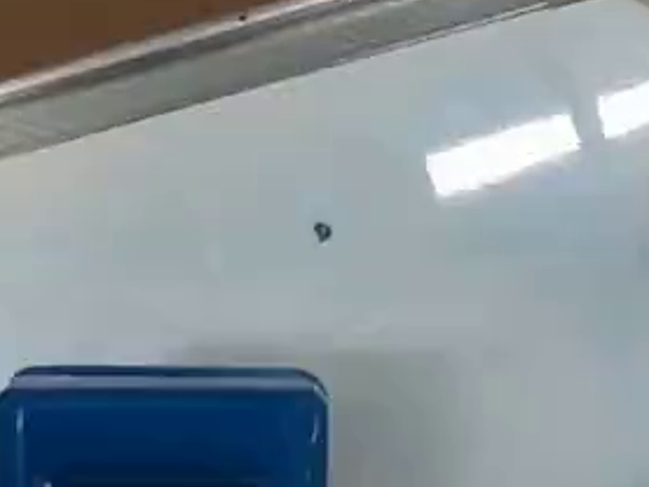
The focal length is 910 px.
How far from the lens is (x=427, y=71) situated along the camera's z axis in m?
0.189

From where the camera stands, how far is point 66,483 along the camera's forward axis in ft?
0.420

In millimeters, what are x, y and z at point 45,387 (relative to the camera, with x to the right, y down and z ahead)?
(-41, 21, 130)

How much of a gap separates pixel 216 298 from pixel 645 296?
0.279ft

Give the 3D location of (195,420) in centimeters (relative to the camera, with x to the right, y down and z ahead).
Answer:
(-1.9, 2.6, 13.2)

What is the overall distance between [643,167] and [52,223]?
0.395ft

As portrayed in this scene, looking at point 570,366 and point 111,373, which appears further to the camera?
point 570,366

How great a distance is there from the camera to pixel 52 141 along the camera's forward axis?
0.189m

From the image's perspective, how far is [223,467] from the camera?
132 millimetres

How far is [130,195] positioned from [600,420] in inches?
4.14

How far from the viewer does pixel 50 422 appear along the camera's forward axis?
0.128m

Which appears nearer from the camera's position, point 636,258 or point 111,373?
point 111,373

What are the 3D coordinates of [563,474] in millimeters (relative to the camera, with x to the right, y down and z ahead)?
(47, 46, 184)

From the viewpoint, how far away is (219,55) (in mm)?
187

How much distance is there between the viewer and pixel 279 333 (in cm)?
18.6

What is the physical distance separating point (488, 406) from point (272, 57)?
0.083 metres

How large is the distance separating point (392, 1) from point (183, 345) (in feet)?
0.269

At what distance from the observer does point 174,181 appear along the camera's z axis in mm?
188

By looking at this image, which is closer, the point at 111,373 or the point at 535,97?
the point at 111,373

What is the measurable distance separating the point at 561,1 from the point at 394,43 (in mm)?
33

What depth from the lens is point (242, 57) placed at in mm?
187
